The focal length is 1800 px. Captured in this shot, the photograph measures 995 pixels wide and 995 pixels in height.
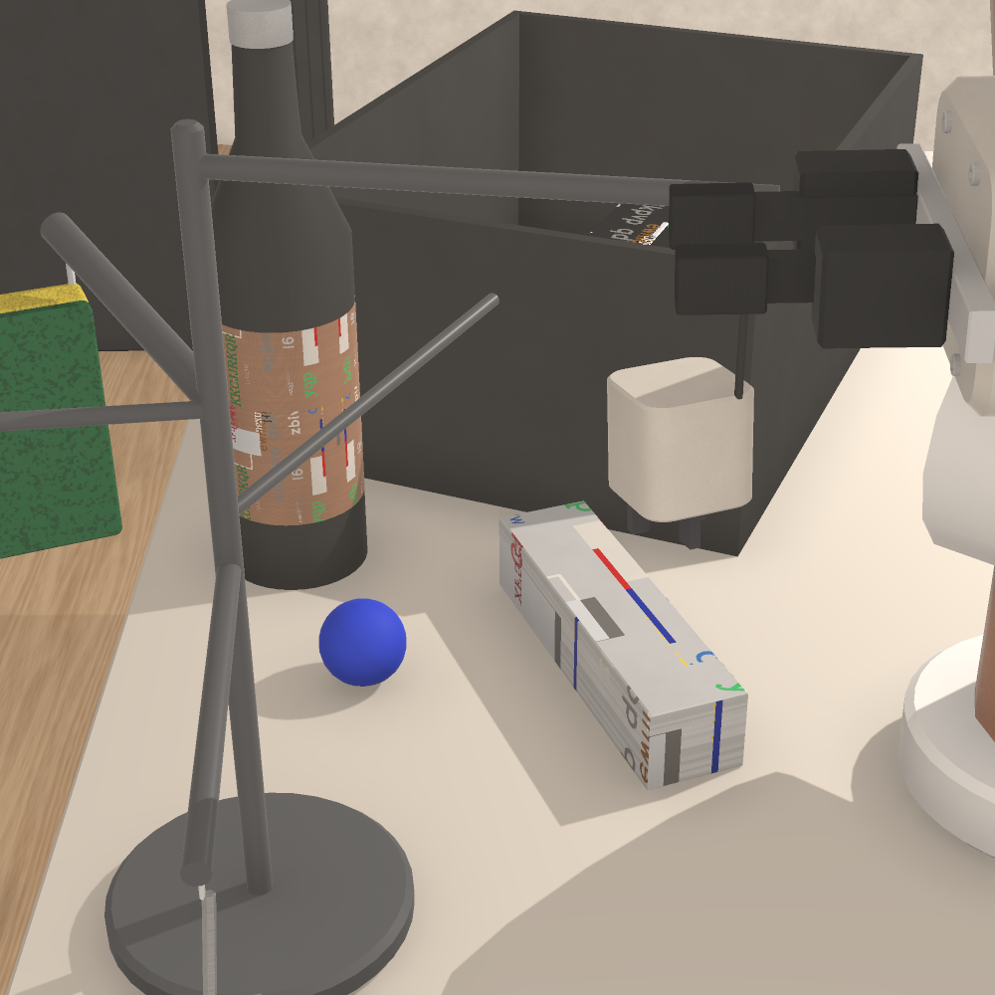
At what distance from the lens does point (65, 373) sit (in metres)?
0.68

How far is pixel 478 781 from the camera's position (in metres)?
0.82

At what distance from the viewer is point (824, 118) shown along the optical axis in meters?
1.25

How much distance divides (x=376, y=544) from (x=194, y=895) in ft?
0.99

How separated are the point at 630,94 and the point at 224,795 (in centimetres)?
69.0

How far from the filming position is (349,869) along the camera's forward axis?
74.6 centimetres

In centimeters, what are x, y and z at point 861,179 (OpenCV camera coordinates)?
(8.3, -7.3, 41.1)

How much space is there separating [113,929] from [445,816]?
0.15 metres

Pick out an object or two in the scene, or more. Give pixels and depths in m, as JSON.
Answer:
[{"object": "ball", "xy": [362, 642], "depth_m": 0.854}, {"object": "bottle", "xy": [287, 326], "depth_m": 0.880}]

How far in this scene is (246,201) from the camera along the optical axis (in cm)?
86.1

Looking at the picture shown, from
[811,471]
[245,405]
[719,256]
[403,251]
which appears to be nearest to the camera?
[719,256]

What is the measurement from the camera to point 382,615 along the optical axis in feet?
2.83

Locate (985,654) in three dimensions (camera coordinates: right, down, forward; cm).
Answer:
(21.2, 6.8, 78.1)

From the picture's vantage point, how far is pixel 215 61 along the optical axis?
4043 mm

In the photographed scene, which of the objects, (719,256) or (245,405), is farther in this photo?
(245,405)

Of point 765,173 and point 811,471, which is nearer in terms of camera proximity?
point 811,471

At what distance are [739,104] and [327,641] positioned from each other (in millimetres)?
597

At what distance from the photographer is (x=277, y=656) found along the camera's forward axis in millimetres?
903
